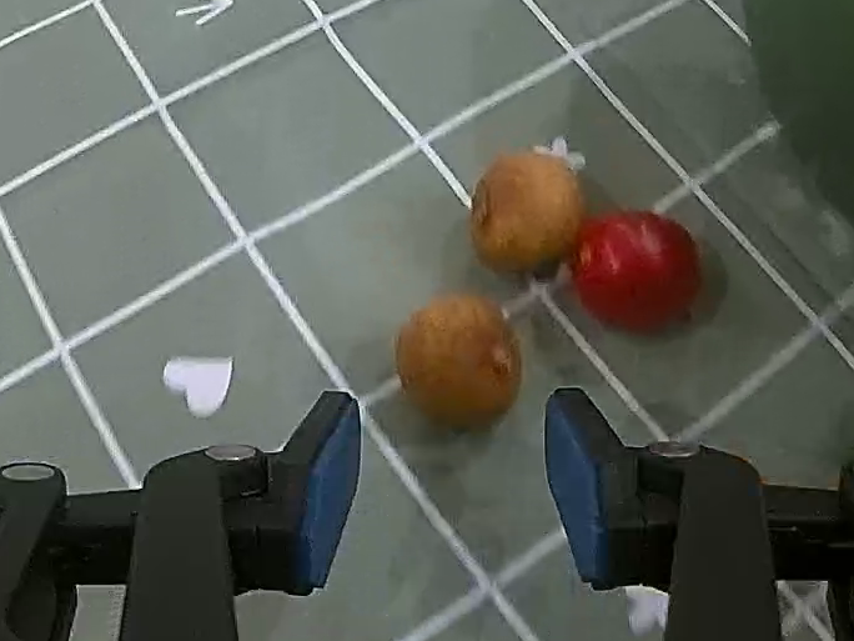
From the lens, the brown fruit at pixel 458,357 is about 7.0 in away.
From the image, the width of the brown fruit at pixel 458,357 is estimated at 1.0 in.
